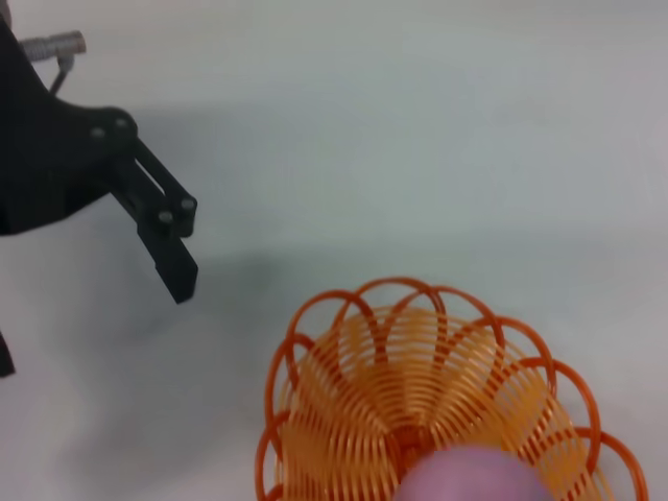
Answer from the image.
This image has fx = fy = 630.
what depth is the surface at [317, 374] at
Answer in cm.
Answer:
It's roughly 25.3 cm from the lens.
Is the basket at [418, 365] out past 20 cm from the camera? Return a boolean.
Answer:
true
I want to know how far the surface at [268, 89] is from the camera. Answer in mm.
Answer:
Its depth is about 441 mm.
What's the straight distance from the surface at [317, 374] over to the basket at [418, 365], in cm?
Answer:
They're about 4.4 cm apart.
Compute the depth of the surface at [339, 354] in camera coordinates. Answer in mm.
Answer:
About 260 mm from the camera.
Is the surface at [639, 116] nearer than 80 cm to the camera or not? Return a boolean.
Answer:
true
